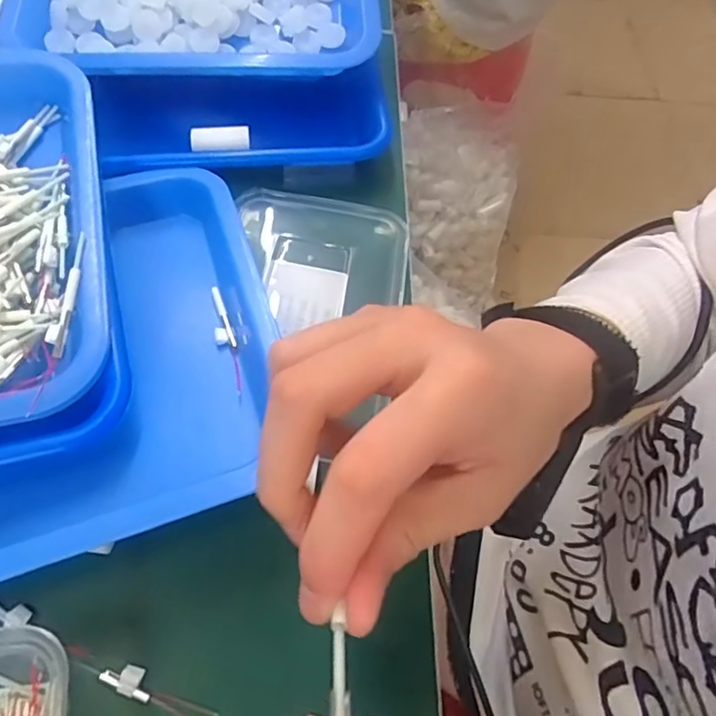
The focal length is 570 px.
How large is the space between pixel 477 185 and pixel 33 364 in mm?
898

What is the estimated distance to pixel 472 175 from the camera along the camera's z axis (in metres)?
1.01

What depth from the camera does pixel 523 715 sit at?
38.3cm

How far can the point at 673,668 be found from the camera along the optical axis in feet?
0.90

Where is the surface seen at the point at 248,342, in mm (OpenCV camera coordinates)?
(-61, -11, 305)

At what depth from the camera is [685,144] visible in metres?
1.60

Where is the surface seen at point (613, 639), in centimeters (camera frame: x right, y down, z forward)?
(14.2, 15.5, 35.9)

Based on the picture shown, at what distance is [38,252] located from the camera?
271mm

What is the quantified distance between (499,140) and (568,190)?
683 mm

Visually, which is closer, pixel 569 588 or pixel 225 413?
pixel 225 413

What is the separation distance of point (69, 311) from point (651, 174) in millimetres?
1740

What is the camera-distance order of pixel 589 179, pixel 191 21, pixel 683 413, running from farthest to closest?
pixel 589 179 → pixel 191 21 → pixel 683 413

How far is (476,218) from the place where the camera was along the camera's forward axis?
1016mm

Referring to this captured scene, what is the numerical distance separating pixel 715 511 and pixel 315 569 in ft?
0.61

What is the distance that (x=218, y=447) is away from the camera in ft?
0.92

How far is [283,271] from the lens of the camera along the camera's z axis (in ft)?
1.14

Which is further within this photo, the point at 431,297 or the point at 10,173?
the point at 431,297

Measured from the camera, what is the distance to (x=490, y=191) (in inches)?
40.23

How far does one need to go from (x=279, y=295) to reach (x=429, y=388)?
0.661 ft

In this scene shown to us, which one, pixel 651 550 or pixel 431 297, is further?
pixel 431 297

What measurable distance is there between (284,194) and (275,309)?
9.1cm

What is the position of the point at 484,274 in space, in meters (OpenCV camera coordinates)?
(0.238, -0.169, 1.104)

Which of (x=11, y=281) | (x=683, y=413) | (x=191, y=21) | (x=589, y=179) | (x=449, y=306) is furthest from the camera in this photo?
(x=589, y=179)
